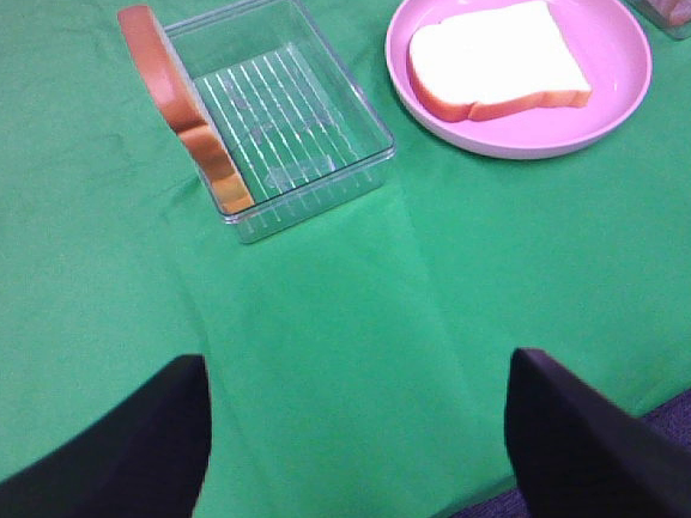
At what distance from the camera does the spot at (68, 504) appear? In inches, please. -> 2.7 in
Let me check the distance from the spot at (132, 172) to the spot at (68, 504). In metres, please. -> 0.429 m
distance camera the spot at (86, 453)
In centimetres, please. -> 8.2 cm
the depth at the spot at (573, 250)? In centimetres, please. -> 42.1 cm
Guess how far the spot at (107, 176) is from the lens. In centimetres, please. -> 46.6 cm
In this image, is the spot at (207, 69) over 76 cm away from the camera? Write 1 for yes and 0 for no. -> 0
